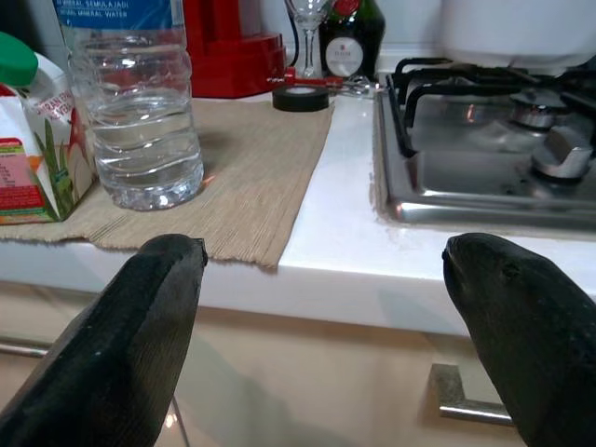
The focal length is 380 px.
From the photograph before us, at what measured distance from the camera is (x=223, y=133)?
373 mm

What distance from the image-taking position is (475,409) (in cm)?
21.0

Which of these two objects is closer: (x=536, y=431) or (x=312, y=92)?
(x=536, y=431)

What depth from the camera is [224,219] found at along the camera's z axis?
0.735 feet

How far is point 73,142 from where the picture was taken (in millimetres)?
232

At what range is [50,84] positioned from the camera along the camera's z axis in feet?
0.728

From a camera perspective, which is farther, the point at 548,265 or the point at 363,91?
the point at 363,91

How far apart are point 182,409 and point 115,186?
190mm

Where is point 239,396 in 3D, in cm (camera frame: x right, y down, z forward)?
(-4.2, 13.2, 27.5)

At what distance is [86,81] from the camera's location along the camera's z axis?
0.196 meters

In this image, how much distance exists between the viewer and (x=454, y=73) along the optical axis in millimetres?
444

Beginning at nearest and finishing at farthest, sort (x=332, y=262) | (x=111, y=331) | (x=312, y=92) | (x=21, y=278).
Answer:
(x=111, y=331), (x=332, y=262), (x=21, y=278), (x=312, y=92)

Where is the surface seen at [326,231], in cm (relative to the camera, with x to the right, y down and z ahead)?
(1.7, 0.8, 21.3)

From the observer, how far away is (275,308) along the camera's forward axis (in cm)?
19.9

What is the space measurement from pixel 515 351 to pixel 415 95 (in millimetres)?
314

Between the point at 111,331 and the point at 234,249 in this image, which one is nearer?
the point at 111,331

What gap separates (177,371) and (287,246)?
0.403 feet

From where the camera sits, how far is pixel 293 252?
196 millimetres

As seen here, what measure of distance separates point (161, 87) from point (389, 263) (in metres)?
0.154

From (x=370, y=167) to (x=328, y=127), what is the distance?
0.366 ft

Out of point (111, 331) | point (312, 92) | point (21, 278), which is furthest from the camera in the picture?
point (312, 92)

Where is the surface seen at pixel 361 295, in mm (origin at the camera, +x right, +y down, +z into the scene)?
(32, 39, 186)

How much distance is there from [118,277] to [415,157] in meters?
0.224
